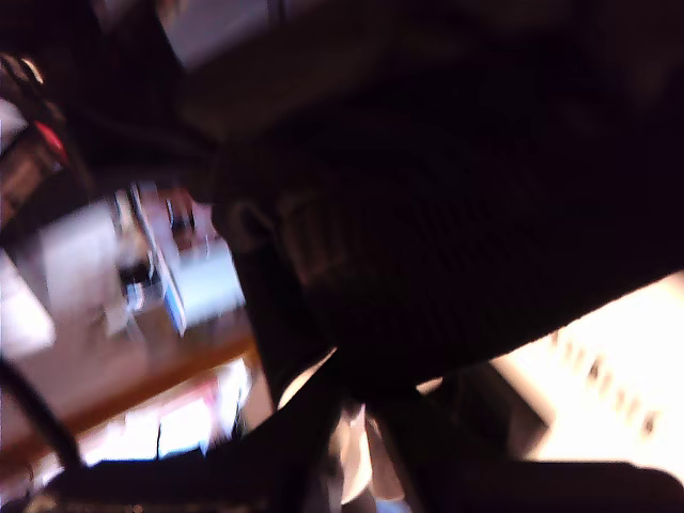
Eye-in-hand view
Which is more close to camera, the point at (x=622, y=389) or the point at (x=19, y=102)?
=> point at (x=19, y=102)
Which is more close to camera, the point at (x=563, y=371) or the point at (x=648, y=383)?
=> point at (x=648, y=383)
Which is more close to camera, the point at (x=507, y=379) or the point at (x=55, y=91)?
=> point at (x=55, y=91)
